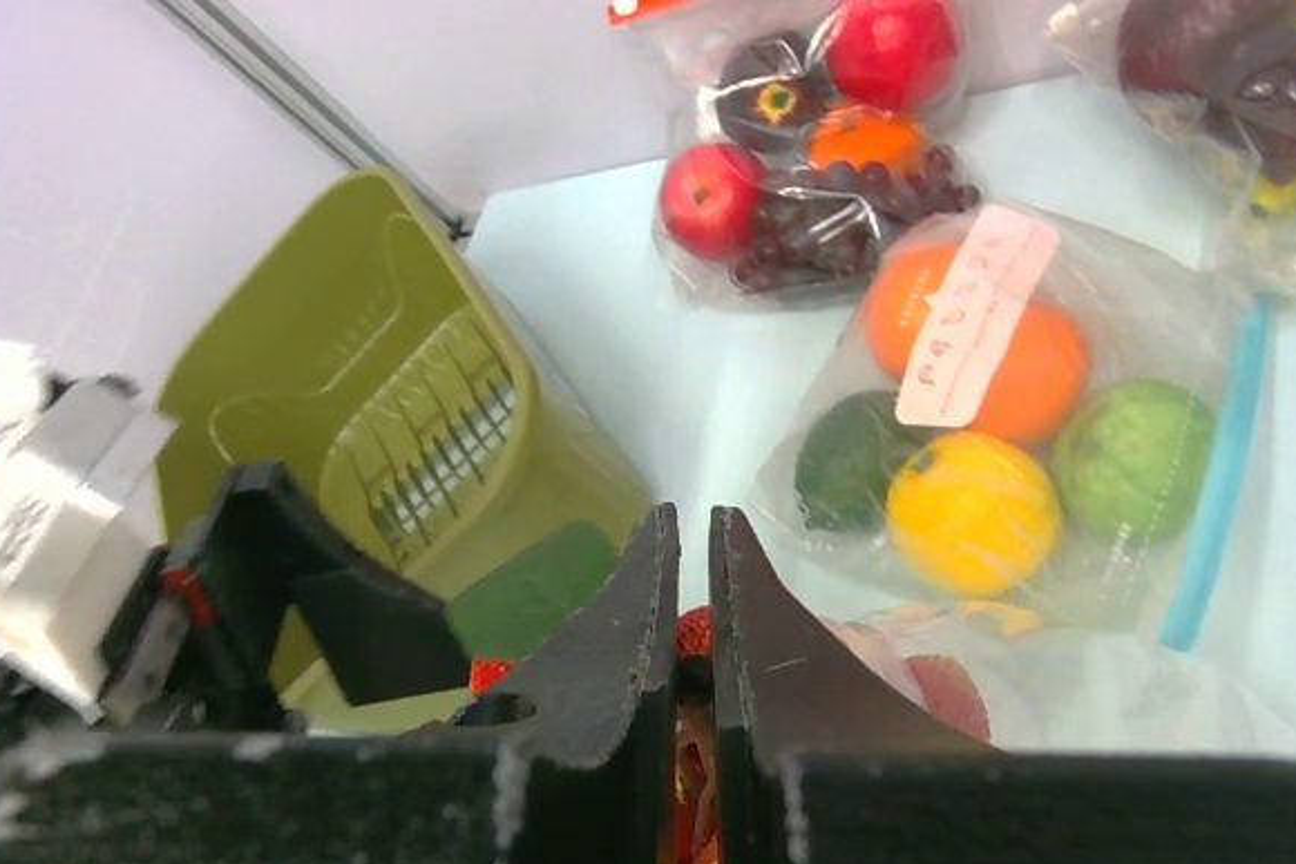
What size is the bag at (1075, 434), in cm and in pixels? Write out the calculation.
Actual size ≈ 19.5 cm
Edges: (827, 366), (1241, 480)
Size in pixels = √((1241 - 827)² + (480 - 366)²) = 429 px
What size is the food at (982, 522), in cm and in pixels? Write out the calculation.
Actual size ≈ 7.4 cm
Edges: (917, 457), (1032, 572)
Size in pixels = √((1032 - 917)² + (572 - 457)²) = 163 px
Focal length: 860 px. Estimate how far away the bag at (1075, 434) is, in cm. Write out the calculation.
Distance from the camera = focal length · actual size / size in pixels = 860 · 19.5 / 429 = 39.1 cm
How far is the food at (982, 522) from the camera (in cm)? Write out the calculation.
Distance from the camera = focal length · actual size / size in pixels = 860 · 7.4 / 163 = 39.0 cm
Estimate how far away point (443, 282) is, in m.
0.717
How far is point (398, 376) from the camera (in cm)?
76.3
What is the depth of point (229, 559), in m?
0.259
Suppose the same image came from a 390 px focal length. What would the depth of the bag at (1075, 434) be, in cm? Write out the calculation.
Distance from the camera = focal length · actual size / size in pixels = 390 · 19.5 / 429 = 17.7 cm
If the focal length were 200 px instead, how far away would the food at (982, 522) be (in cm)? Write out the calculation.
Distance from the camera = focal length · actual size / size in pixels = 200 · 7.4 / 163 = 9.1 cm
